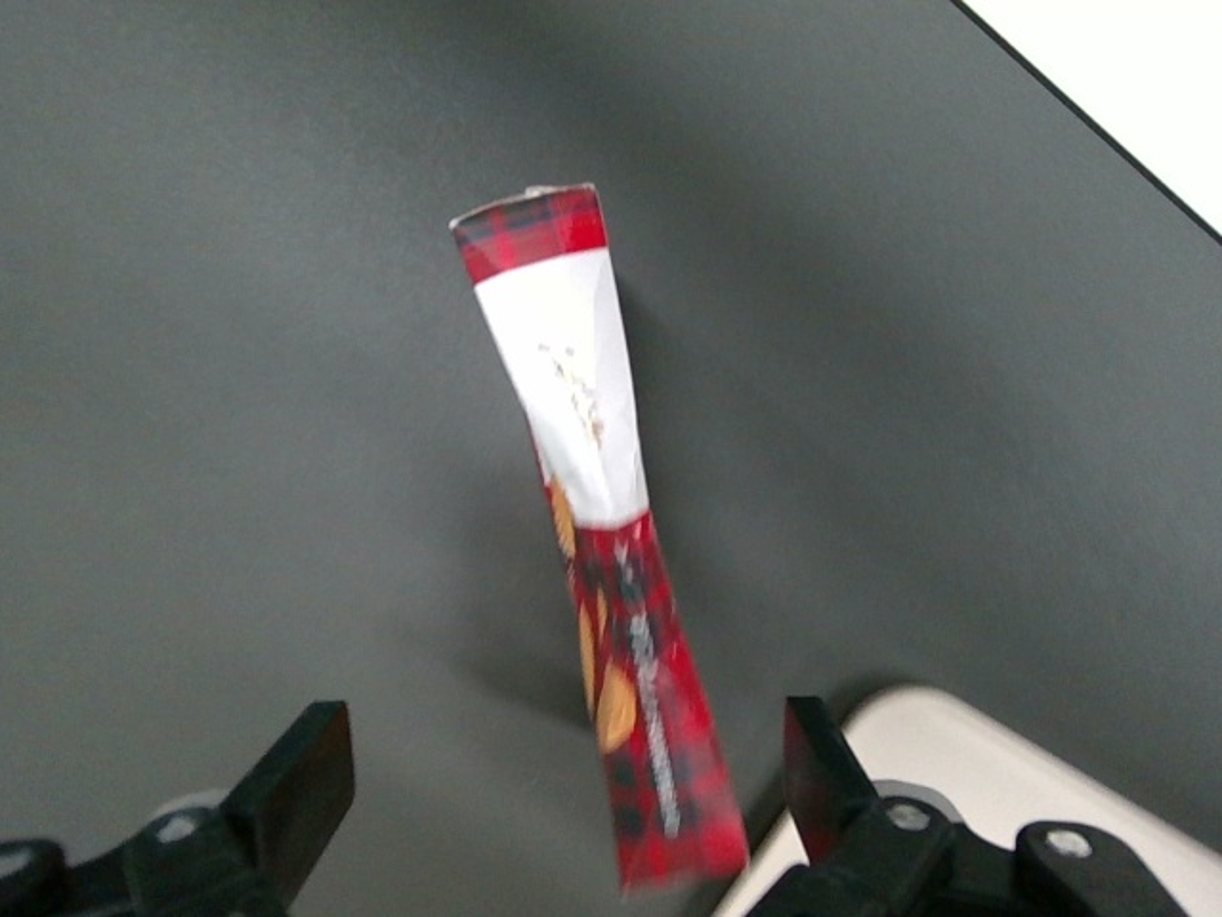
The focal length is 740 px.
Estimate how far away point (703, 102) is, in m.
0.30
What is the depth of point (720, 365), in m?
0.31
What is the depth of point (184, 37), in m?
0.29
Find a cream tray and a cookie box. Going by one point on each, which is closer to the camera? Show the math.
Cream tray: pixel (982, 767), depth ≈ 33.5 cm
Cookie box: pixel (602, 554), depth ≈ 21.2 cm
Compare the depths: 21.2 < 33.5
Closer to the camera: cookie box
